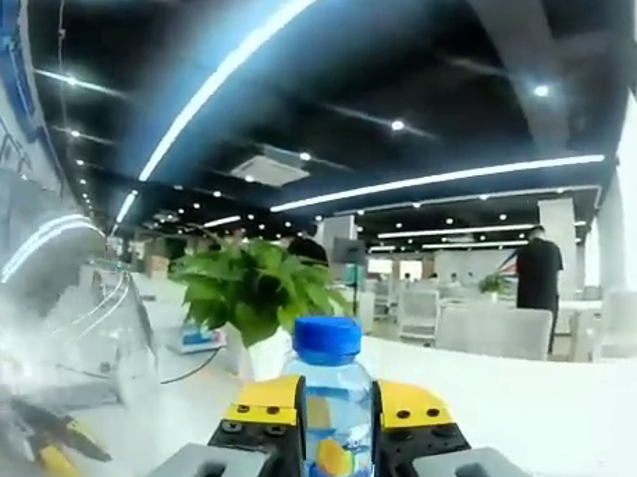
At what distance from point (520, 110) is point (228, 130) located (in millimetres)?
3500

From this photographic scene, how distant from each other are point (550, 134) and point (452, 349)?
323.8cm

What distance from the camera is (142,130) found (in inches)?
129.32

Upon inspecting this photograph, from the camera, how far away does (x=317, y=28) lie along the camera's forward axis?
198.0 centimetres

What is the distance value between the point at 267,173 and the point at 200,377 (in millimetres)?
3968

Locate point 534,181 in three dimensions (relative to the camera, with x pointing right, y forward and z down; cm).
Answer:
(330.2, 357.9, -88.1)

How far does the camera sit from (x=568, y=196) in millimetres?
3431

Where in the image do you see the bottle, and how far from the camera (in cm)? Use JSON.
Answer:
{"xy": [335, 430], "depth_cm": 13.3}

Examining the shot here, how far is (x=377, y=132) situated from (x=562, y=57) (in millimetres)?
2302

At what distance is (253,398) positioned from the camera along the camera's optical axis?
3.43 inches

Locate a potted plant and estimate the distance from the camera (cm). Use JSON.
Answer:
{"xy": [252, 291], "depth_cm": 55.9}

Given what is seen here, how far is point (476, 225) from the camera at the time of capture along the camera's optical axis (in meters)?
4.68

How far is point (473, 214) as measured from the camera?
4.79 m

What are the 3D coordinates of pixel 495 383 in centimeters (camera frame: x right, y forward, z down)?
(42.1, 55.5, 35.4)

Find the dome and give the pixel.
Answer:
[78,310]

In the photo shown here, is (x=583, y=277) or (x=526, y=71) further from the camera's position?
(x=583, y=277)

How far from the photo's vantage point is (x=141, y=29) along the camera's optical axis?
5.782 feet

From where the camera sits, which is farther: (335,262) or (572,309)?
(335,262)

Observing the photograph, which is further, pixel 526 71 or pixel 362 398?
pixel 526 71

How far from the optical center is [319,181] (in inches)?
179.65
